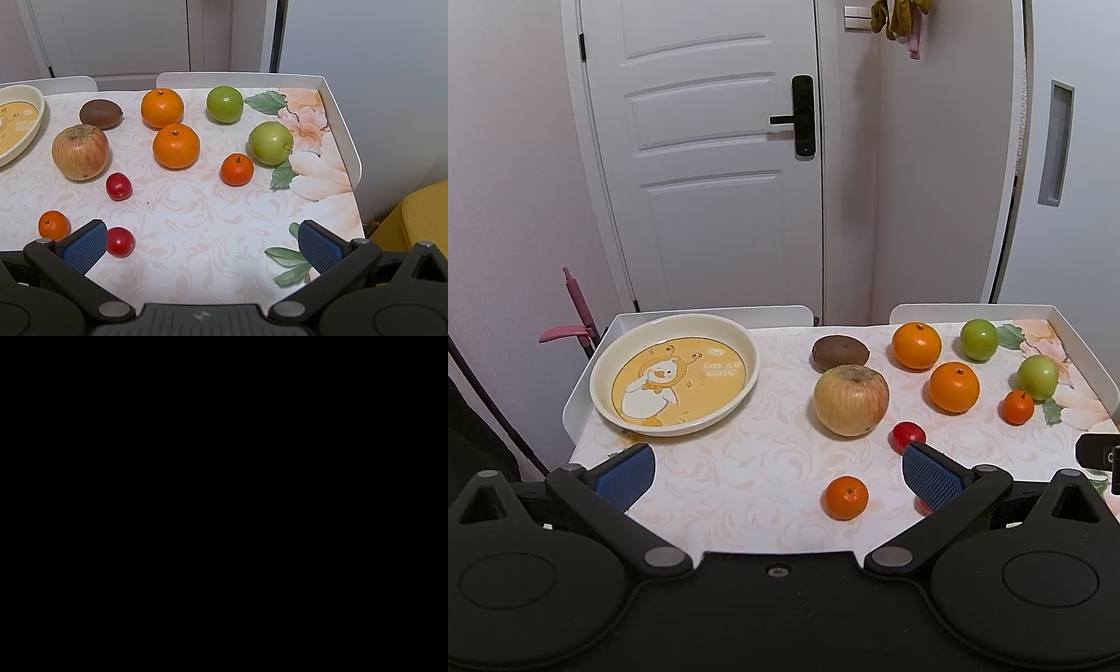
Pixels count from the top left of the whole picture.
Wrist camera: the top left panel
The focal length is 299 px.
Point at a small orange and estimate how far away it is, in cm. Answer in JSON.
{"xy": [236, 170], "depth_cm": 34.0}
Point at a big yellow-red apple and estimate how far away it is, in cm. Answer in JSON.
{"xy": [80, 152], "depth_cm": 32.0}
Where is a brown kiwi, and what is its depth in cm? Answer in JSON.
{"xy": [101, 114], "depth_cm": 40.6}
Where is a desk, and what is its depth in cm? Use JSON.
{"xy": [196, 209], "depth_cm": 33.3}
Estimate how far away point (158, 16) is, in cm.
120.6
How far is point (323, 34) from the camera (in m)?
0.46
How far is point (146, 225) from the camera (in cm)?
32.0
